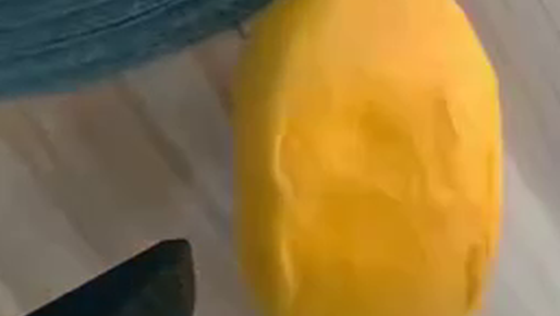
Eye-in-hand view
Q: Depth order question: does the surface at (513, 20) come after the surface at (343, 96) going away from the camera? (Y/N)
A: Y
Q: Tell me how far into the scene the surface at (208, 116) sits, measured from the camera. No need to be exact. Say it as you would aloud.
A: one hundred fifty-one millimetres
Q: How much is the distance from the surface at (513, 20) to the surface at (208, 116)? No need to be exact. Say it as you would aloud.
A: sixty-nine millimetres
Q: Along the viewing direction, how far away is the surface at (391, 203)? No need to be exact. Say it as you would aloud.
A: one hundred seven millimetres
Q: i need the depth for the surface at (247, 234)
No need to be exact. Say it as you would aloud.
A: one hundred fourteen millimetres
Q: Tell me the distance from the camera to the surface at (260, 203). No need to be exact. Say it as you would aloud.
A: one hundred ten millimetres
